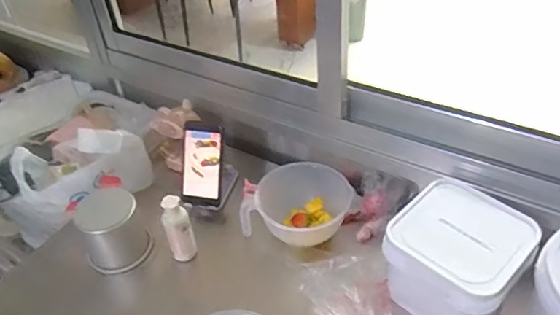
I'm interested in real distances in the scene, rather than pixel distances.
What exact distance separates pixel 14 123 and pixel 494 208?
109.2 centimetres

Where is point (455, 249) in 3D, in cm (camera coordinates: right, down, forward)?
(23.8, 12.5, 69.0)

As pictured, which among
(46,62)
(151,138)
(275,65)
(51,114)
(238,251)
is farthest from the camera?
(275,65)

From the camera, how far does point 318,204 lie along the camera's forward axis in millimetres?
914

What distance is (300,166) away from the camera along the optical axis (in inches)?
34.24

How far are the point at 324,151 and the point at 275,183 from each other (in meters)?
0.15

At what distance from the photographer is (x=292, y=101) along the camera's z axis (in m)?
1.00

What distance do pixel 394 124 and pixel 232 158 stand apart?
1.270ft

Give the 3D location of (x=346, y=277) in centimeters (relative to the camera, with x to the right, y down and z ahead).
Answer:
(10.1, 18.1, 76.7)

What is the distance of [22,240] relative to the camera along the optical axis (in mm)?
1218

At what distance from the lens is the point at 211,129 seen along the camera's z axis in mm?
903

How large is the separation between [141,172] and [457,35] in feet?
7.21

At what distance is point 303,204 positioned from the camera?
0.90 meters

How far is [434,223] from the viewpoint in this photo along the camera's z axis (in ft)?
2.36

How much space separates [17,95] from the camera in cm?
129.8

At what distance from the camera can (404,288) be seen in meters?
0.77

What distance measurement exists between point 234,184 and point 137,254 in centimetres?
22.3

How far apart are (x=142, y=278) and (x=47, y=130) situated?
0.45 metres

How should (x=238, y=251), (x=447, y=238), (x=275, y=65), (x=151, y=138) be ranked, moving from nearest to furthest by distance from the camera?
(x=447, y=238) → (x=238, y=251) → (x=151, y=138) → (x=275, y=65)

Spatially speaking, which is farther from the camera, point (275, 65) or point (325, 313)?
point (275, 65)

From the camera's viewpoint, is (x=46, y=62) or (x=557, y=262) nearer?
(x=557, y=262)

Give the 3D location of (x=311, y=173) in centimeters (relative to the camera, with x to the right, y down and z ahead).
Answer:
(5.4, 2.8, 86.7)

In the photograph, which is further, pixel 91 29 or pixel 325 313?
pixel 91 29
